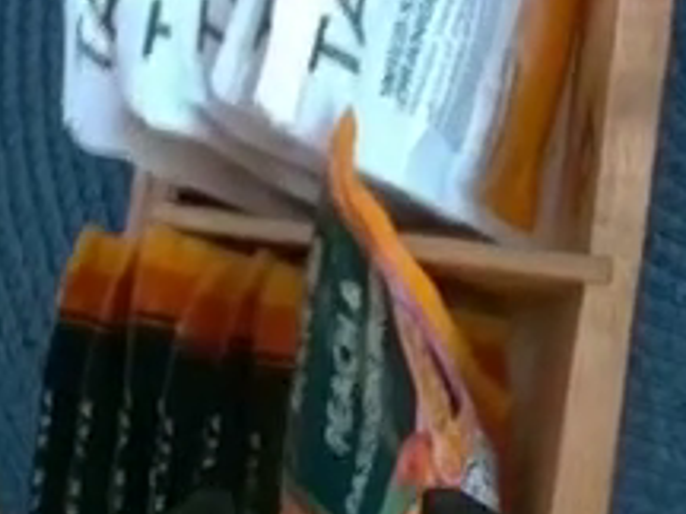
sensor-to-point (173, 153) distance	0.141 metres
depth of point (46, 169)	0.217 metres
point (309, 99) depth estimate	0.139 metres
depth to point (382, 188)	0.156 metres
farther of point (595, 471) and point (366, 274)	Point (595, 471)
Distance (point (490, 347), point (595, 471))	0.026 metres
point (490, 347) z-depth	0.165 metres
